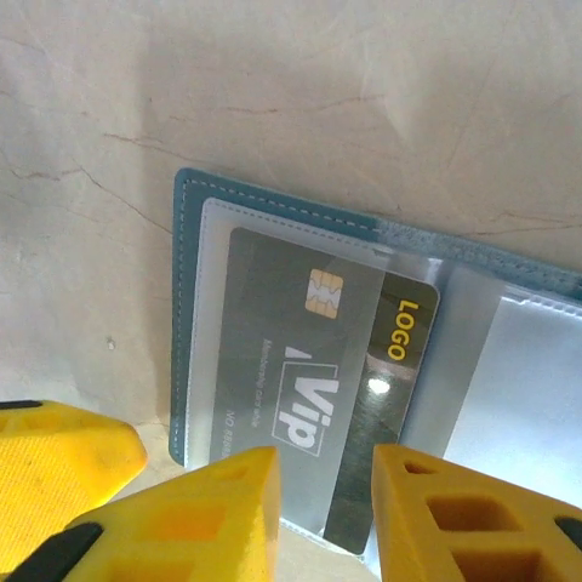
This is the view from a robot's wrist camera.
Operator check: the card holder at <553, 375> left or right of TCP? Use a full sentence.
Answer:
Relative to the end effector, the card holder at <553, 375> falls on the right.
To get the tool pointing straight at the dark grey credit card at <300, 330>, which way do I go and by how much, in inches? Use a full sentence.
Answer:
In the wrist camera view, aligning the jaws with the dark grey credit card at <300, 330> takes a move of 0.2 inches left and 0.4 inches up.
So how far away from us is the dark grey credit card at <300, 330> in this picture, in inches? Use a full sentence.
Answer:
The distance from the camera to the dark grey credit card at <300, 330> is 4.7 inches.
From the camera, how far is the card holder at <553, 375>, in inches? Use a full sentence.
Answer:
Relative to the camera, the card holder at <553, 375> sits at a depth of 3.8 inches.
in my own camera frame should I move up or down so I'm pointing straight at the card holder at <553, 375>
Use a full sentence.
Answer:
Judging by the wrist camera, the tool tip reaches alignment with the card holder at <553, 375> by moving up.
